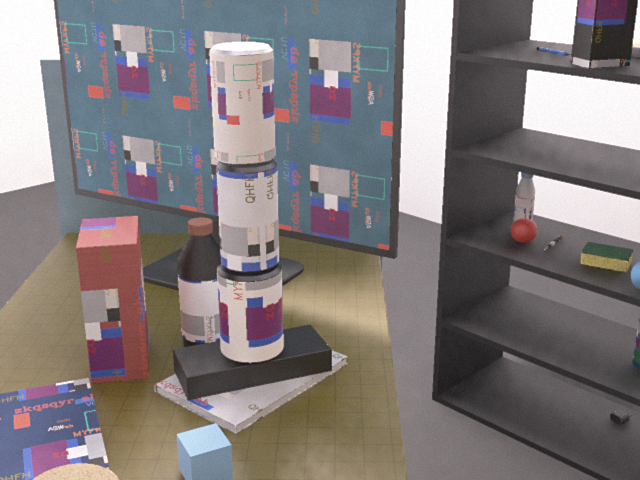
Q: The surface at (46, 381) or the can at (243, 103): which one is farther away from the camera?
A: surface at (46, 381)
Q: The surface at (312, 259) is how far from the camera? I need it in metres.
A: 1.36
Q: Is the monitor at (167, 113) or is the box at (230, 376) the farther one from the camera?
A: monitor
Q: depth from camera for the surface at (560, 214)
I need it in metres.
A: 3.04
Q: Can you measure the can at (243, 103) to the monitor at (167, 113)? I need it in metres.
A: 0.42
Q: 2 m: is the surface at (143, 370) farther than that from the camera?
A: no
